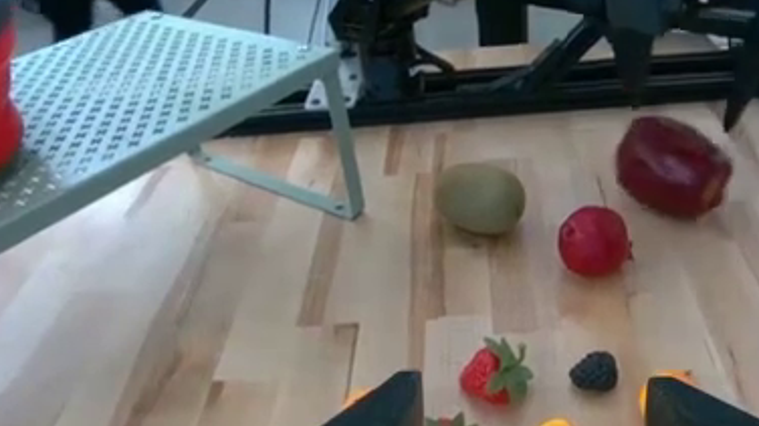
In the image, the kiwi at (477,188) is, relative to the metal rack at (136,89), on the right.
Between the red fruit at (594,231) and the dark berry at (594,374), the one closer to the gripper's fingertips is the dark berry.
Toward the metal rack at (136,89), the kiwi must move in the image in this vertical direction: up.
